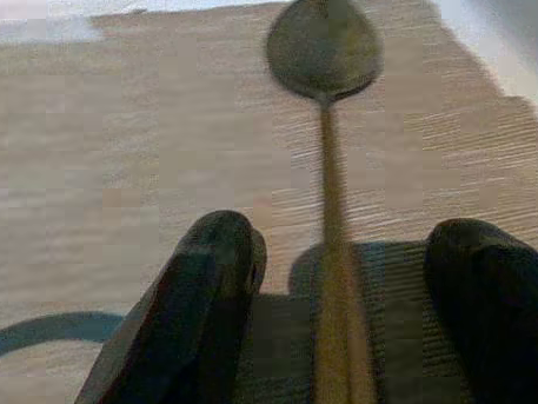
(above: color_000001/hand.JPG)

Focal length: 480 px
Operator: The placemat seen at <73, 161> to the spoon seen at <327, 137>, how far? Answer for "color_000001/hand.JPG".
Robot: 7.5 centimeters
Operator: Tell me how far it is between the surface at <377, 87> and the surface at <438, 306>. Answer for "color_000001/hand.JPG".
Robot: 8.5 centimeters
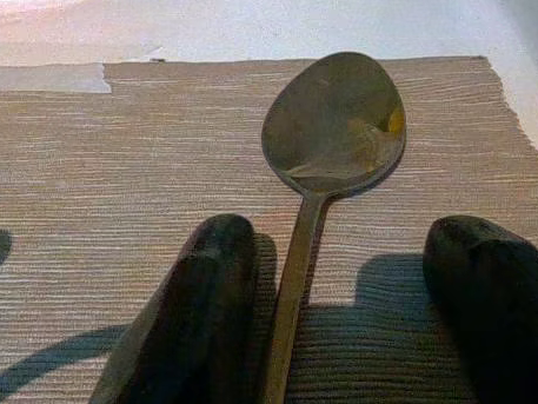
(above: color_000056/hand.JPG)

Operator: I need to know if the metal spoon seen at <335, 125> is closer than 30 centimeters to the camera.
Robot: yep
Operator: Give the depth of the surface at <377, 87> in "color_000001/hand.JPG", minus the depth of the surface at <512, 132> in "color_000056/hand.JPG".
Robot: 2.1 centimeters
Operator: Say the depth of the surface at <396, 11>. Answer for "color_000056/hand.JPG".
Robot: 21.3 centimeters
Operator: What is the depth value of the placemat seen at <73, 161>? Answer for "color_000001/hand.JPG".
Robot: 14.4 centimeters
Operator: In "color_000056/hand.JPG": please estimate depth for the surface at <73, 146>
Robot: 15.6 centimeters
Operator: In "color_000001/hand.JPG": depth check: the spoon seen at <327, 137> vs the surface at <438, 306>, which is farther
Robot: the spoon seen at <327, 137>
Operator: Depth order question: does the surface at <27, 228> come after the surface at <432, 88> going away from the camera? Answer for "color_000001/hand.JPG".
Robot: nope
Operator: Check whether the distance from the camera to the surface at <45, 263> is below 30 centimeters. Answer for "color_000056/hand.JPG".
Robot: yep
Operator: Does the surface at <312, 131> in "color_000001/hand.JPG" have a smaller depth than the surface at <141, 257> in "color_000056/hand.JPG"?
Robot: nope
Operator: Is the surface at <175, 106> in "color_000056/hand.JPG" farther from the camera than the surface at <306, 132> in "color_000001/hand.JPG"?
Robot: yep
